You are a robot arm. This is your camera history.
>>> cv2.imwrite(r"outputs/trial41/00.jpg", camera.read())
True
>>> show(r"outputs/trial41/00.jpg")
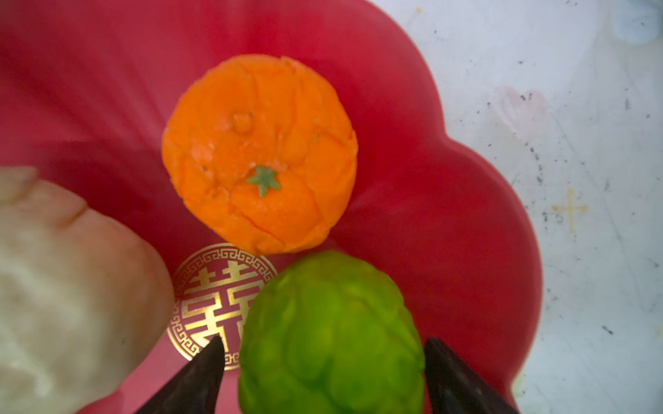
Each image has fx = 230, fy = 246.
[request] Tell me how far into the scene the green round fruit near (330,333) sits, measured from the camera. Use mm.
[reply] approx. 68mm
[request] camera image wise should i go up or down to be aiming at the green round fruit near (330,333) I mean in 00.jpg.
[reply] up
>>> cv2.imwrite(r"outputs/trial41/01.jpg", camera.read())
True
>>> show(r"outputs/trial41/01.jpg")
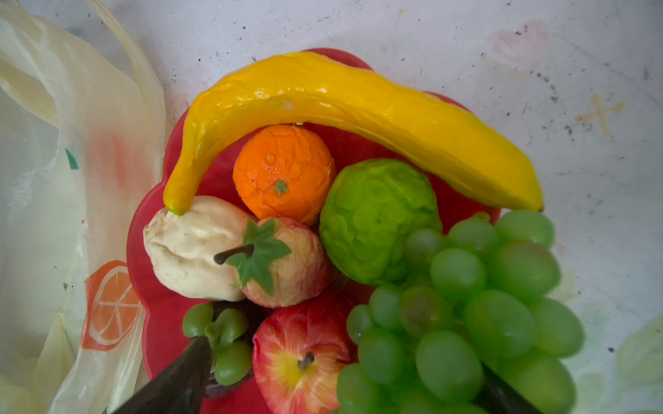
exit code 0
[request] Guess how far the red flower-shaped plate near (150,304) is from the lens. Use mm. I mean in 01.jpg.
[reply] approx. 169mm
